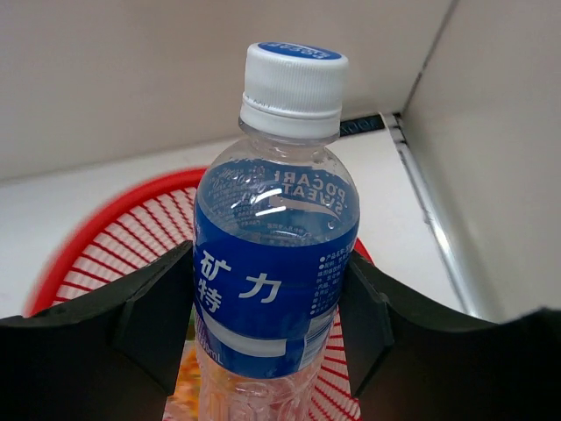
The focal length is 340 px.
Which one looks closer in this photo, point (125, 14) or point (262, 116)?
point (262, 116)

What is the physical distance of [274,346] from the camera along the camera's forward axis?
120 millimetres

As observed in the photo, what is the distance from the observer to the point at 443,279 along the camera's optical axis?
464mm

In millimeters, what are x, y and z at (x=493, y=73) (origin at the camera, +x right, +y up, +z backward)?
(241, 161, -384)

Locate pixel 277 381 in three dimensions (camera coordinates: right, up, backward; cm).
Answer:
(-0.1, -6.5, -13.4)

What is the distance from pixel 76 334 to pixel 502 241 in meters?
0.495

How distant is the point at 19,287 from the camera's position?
45.6 cm

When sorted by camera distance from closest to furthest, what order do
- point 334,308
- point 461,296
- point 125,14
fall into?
point 334,308
point 125,14
point 461,296

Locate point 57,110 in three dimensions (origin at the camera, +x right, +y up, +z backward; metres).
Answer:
(-0.271, 0.128, -0.412)

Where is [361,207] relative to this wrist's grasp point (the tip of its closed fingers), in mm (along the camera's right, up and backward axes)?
(124, 29, -352)

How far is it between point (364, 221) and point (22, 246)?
1.588 feet

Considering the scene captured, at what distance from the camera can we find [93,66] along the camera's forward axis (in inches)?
14.60

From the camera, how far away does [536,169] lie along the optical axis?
366mm

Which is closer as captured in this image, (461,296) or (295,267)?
(295,267)

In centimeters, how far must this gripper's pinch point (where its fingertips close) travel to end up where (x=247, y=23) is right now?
32.4

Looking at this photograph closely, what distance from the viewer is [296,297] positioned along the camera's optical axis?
108 mm

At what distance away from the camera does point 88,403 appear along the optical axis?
70mm

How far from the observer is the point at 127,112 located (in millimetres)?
444

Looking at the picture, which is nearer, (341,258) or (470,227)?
(341,258)

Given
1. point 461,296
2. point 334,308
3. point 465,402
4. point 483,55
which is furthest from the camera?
point 461,296

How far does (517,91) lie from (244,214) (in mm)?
389

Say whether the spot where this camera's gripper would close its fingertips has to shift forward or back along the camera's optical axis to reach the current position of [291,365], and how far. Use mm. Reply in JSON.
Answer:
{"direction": "back", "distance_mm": 21}

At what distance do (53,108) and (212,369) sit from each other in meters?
0.413

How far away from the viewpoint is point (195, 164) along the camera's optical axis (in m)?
0.526

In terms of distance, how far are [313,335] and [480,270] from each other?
1.428ft

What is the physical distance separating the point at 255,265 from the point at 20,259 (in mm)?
512

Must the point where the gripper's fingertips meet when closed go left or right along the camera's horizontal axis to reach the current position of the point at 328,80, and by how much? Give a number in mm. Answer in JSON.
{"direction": "right", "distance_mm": 20}
